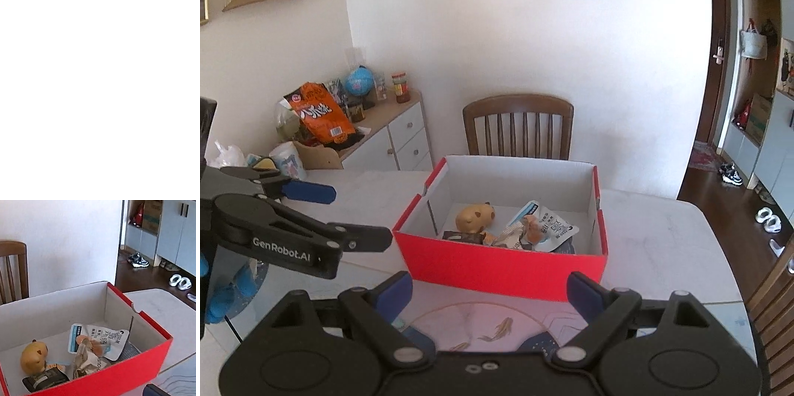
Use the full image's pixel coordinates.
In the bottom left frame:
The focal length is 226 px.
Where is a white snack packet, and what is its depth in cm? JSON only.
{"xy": [99, 339], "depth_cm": 42.1}
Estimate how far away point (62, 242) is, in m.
1.160
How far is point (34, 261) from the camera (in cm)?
115.5
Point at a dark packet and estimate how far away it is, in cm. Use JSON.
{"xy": [43, 380], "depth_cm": 35.4}
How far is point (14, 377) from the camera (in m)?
0.418
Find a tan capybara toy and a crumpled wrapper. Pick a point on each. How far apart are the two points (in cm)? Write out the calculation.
Tan capybara toy: at (33, 358), depth ≈ 39.4 cm
Crumpled wrapper: at (84, 364), depth ≈ 37.3 cm
Gap across the image ≈ 8.8 cm
Depth gap = 39.4 - 37.3 = 2.1 cm
Distance = sqrt(gap across the image^2 + depth gap^2) = sqrt(8.8^2 + 2.1^2) = 9.0 cm
